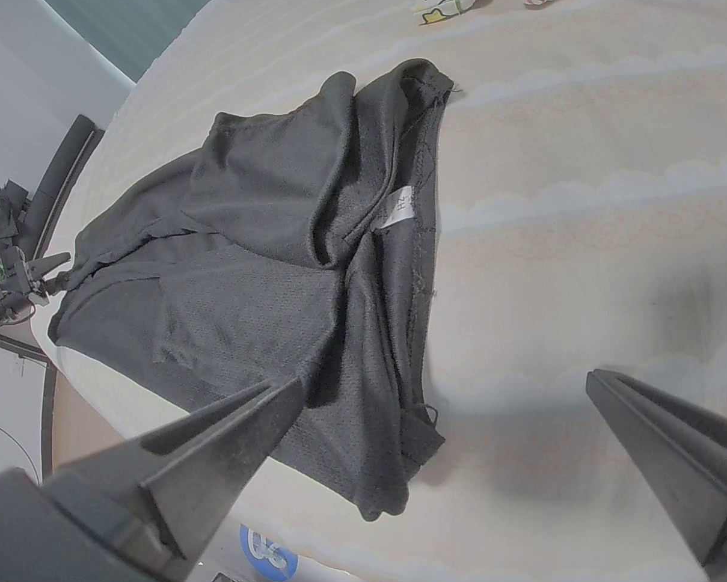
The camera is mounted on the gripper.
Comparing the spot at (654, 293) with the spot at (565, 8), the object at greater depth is the spot at (565, 8).
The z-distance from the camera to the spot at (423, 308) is 0.129 meters.
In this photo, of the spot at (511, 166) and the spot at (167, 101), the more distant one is the spot at (167, 101).
